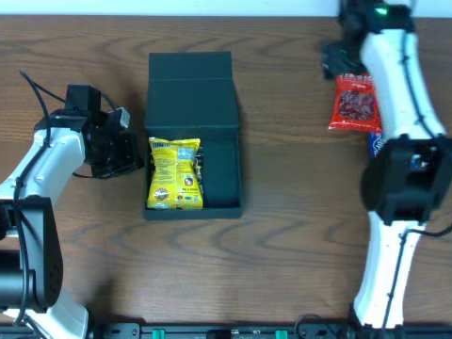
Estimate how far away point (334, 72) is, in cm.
81.5
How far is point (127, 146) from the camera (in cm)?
79.7
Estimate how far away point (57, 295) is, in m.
0.501
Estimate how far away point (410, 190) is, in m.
0.575
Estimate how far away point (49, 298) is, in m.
0.473
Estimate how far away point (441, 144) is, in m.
0.535
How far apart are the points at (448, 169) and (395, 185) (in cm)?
6.6
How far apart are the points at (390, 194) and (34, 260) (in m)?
0.444
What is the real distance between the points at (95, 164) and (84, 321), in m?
0.264
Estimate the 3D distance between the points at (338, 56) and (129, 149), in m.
0.431
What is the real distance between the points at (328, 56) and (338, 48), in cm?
2.8
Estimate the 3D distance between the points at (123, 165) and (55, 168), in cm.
25.4
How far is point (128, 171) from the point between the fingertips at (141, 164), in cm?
8.4
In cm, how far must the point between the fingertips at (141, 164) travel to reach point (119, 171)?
8.9
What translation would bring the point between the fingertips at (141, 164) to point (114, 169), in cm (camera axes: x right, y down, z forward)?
-3.6, 1.0, -9.5
